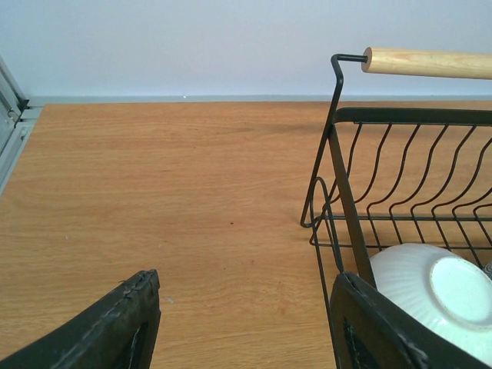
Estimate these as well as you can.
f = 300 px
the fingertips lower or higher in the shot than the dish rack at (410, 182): lower
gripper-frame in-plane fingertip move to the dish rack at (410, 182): right: 22.2 cm, down: 10.6 cm
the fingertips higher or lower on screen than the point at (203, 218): lower
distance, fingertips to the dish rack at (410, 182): 38.7 cm
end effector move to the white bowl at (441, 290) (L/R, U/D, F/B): right: 14.8 cm, down: 10.0 cm, forward: 9.9 cm
